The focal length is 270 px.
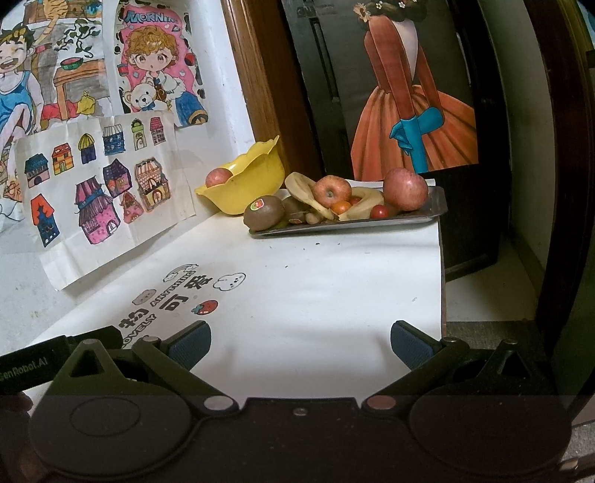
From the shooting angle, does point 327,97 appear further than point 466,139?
No

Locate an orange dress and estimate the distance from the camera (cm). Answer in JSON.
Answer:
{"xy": [453, 137], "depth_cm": 91.5}

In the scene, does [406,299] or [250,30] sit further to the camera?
[250,30]

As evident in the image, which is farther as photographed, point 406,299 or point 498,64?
point 498,64

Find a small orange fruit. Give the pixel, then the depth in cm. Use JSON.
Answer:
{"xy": [341, 207], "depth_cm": 41.4}

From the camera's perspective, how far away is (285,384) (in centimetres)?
17.5

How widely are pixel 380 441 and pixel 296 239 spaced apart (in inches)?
14.20

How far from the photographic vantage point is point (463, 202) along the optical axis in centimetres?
103.7

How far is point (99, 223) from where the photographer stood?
1.269 feet

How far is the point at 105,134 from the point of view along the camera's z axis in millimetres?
378

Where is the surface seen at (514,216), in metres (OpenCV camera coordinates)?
(1.223, -0.227, 1.230)

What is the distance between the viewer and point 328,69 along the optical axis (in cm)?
77.0

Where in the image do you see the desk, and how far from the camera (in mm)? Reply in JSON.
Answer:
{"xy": [335, 282], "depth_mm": 275}

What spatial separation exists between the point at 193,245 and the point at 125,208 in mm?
151

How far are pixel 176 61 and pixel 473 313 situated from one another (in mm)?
1367

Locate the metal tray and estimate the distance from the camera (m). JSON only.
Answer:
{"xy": [428, 219], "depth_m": 0.325}

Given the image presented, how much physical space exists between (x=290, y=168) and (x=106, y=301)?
559mm

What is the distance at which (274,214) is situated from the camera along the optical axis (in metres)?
0.407

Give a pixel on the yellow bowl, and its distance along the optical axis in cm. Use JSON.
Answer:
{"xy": [257, 186], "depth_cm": 53.6}

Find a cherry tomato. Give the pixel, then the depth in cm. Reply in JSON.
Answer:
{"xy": [379, 212], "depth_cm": 35.9}

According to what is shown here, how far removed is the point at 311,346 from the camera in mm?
205

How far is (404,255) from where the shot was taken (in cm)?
28.6

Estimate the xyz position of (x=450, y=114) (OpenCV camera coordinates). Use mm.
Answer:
(593, -558, 875)
